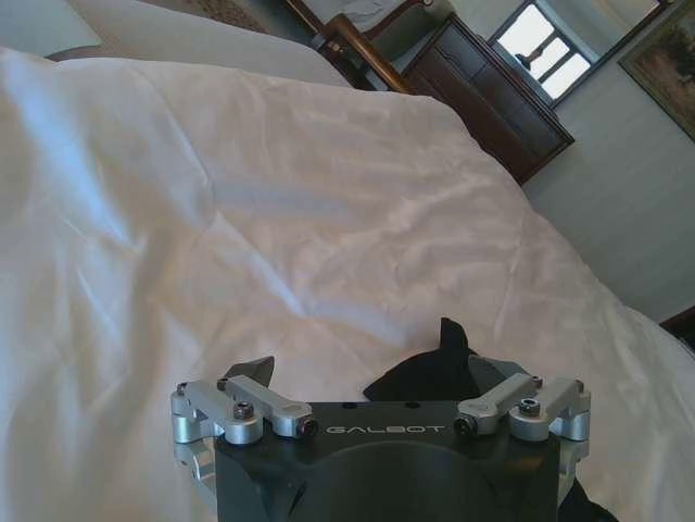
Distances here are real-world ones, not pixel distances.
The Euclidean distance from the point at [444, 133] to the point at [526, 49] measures 229 cm.
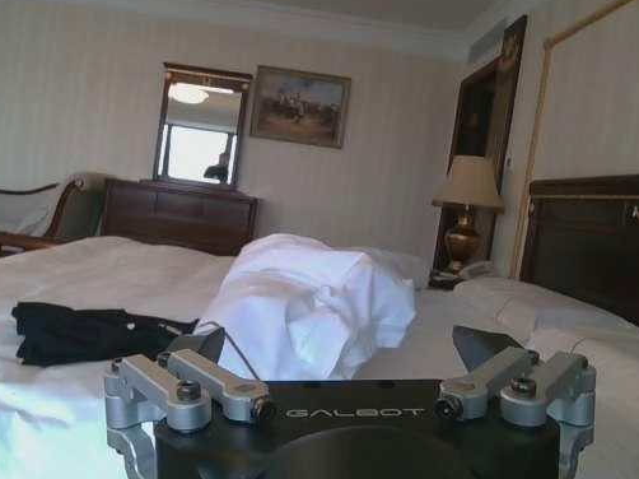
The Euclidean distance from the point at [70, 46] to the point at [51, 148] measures 85 cm.
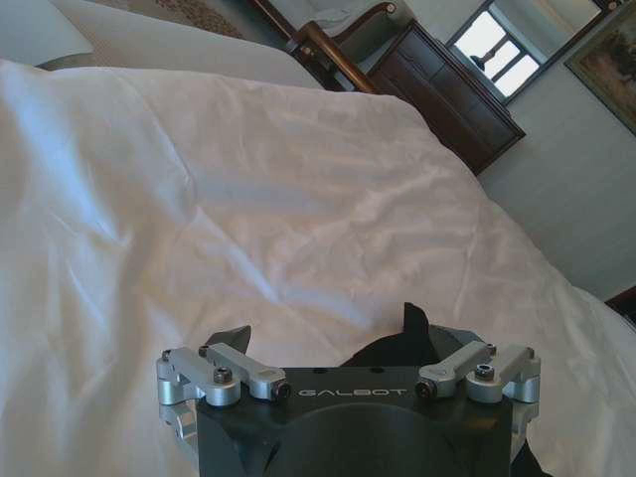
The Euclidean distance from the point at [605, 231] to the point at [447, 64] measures 184 cm.
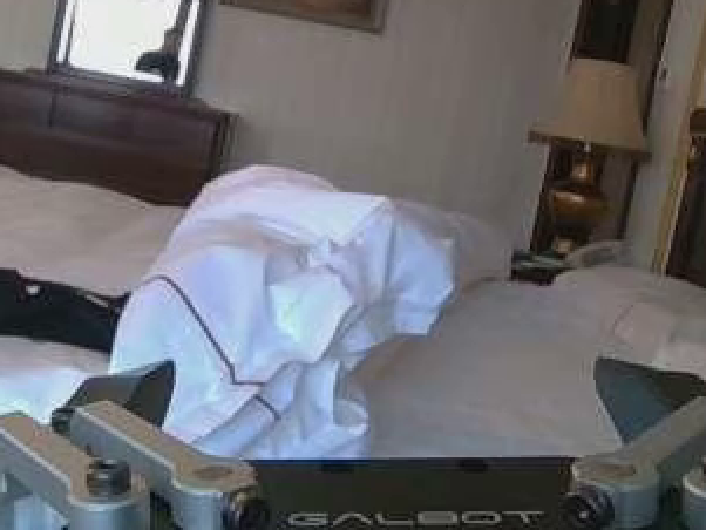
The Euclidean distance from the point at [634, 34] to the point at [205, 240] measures 299 cm.
